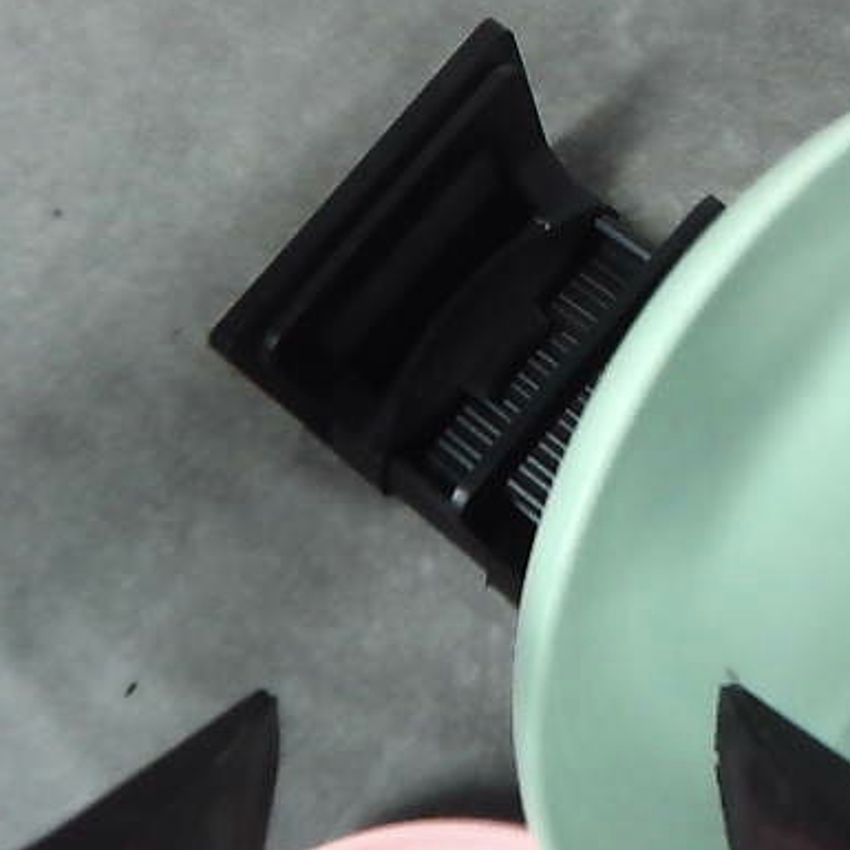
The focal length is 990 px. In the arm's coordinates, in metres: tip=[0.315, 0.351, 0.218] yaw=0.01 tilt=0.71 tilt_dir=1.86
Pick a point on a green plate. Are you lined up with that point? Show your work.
Green plate: pixel (848, 442)
Going straight down, the gripper lands at: (557, 743)
Gap right in the picture ≈ 0.057 m
Gap up in the picture ≈ 0.065 m
Picture right, in the arm's axes = (cos(yaw), sin(yaw)) = (cos(0.01), sin(0.01)) = (1.000, 0.010)
Picture up, in the arm's axes = (-sin(yaw), cos(yaw)) = (-0.010, 1.000)
Move = gap right × picture right + gap up × picture up = 0.057 × (1.000, 0.010) + 0.065 × (-0.010, 1.000) = (0.056, 0.066) m
Goal = tip + move = (0.315, 0.351) + (0.056, 0.066) = (0.371, 0.417) m
Distance to move = √(0.056² + 0.066²) = 0.087 m
Lined up (within 0.02 m)? 0.087 ≥ 0.02, so no
